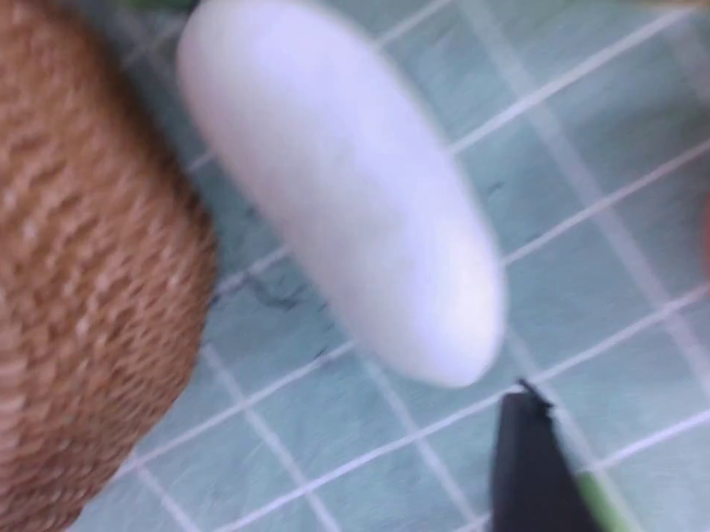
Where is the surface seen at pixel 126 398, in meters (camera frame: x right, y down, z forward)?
(-0.060, 0.035, 0.178)

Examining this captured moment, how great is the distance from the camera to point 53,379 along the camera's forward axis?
145 millimetres

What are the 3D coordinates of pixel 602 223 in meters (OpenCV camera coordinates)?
(0.083, -0.014, 0.221)

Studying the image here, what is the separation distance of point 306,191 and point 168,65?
8.1cm

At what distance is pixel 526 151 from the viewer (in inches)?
8.70

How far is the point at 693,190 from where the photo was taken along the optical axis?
217mm

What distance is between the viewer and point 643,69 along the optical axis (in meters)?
0.215

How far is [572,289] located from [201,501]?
153mm

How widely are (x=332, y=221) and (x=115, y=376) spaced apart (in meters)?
0.069

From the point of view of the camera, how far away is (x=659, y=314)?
0.222 metres

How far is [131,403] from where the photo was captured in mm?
181

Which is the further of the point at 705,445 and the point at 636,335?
the point at 636,335

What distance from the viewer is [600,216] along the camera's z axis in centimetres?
22.1

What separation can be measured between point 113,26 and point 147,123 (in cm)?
4.0

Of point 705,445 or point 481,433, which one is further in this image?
point 481,433

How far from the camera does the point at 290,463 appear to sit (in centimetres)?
24.1

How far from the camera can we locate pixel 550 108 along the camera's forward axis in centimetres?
21.9

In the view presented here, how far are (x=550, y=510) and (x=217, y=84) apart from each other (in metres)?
0.140

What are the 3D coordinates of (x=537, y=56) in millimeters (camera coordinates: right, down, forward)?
(59, -68, 217)

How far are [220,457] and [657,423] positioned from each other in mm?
154
